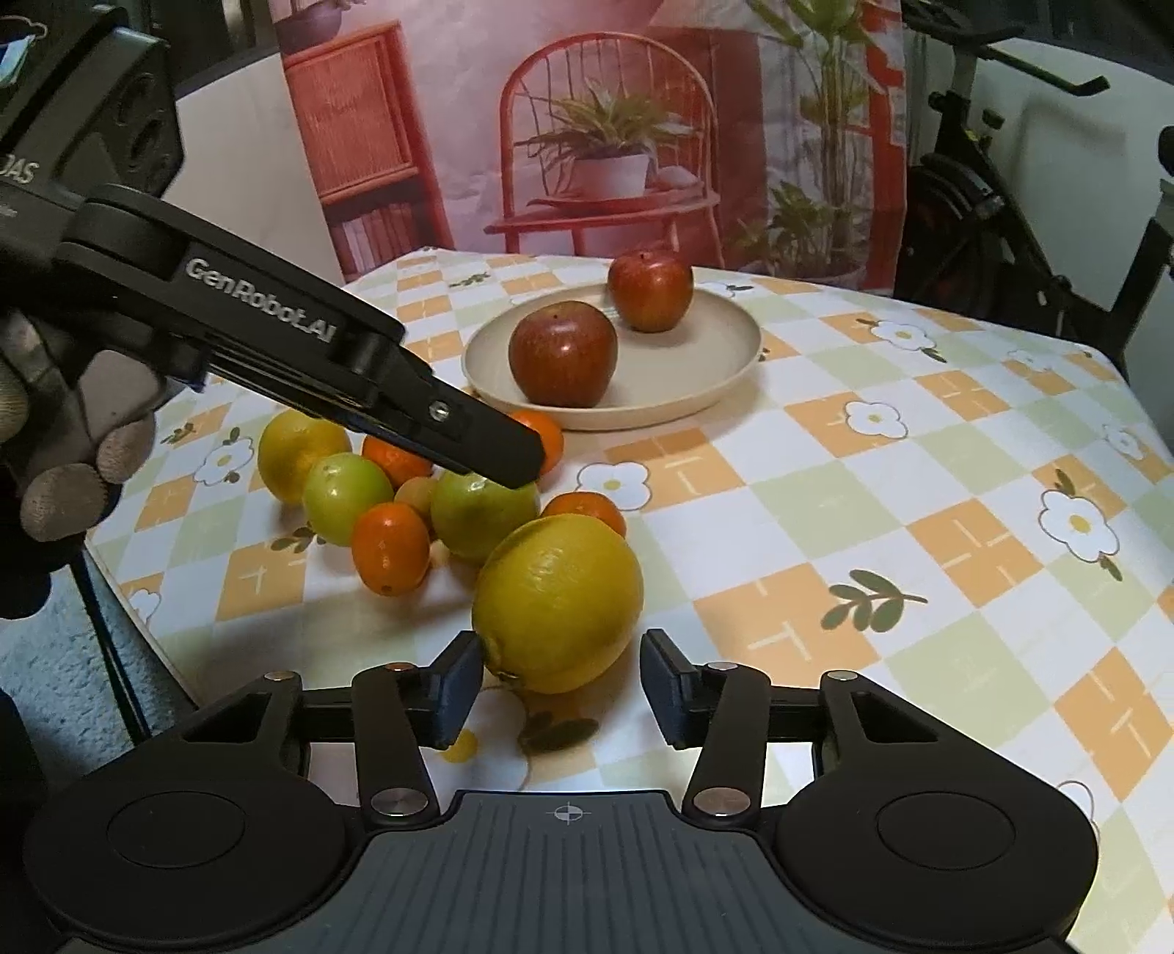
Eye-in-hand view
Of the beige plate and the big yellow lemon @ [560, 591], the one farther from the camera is the beige plate.
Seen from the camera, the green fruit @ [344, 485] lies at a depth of 9.4 inches.
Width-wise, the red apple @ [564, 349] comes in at 2.4 inches.
